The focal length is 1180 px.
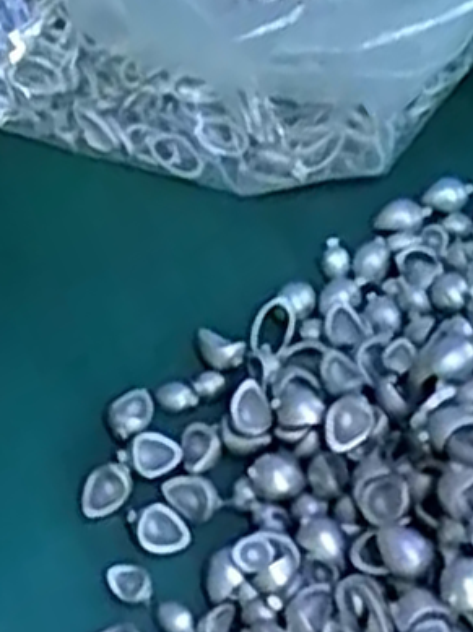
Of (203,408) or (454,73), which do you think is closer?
(203,408)

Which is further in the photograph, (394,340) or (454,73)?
(454,73)

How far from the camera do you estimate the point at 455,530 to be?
256 mm

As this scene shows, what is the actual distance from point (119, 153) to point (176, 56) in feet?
0.10

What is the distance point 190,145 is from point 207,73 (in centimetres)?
2.0

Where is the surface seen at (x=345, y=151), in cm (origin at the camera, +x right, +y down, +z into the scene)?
(2.8, -4.2, 30.7)

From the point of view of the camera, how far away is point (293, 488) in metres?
0.27

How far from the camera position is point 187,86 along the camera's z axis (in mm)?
299

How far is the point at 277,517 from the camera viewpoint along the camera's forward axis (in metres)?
0.27

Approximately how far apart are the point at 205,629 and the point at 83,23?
0.491 feet

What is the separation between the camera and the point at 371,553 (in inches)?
10.29

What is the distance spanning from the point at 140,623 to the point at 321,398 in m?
0.06

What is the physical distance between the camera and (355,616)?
0.843 ft

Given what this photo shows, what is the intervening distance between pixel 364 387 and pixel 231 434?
32mm

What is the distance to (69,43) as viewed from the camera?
0.30 metres

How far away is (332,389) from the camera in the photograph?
273 millimetres

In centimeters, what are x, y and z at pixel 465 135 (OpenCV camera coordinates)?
(6.3, -5.0, 33.3)

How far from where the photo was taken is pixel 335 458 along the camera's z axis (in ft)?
0.89

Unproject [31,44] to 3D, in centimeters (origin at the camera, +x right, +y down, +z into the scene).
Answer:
(-5.3, -7.0, 29.8)

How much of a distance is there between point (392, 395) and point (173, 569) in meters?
0.06
